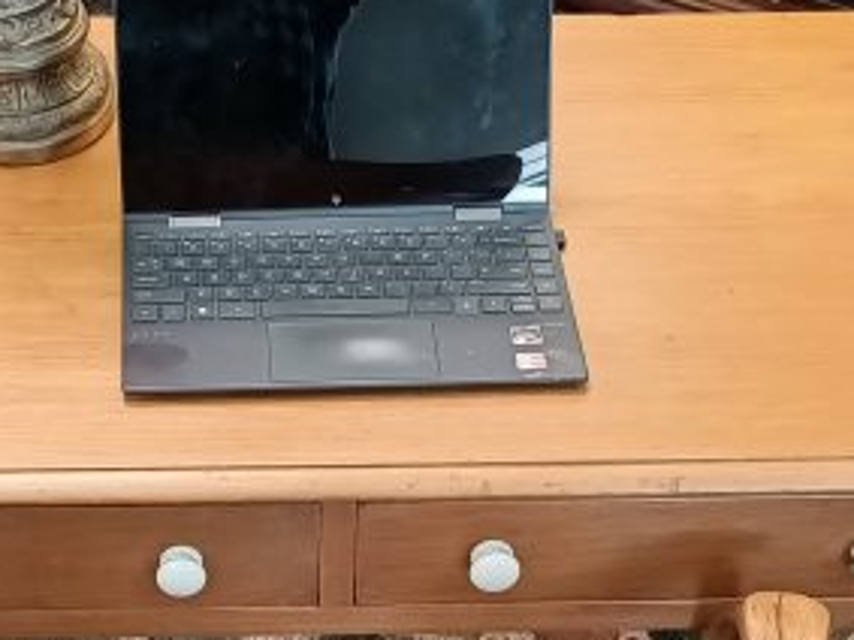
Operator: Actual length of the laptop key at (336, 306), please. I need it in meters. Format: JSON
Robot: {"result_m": 0.097}
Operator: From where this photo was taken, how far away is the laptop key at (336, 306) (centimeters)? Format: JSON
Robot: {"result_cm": 216.8}
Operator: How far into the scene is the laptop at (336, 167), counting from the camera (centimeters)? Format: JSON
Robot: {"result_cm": 221.7}
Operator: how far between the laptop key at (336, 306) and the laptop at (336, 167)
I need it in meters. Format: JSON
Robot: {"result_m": 0.109}
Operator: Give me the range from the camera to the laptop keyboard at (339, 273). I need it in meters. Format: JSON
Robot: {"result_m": 2.188}
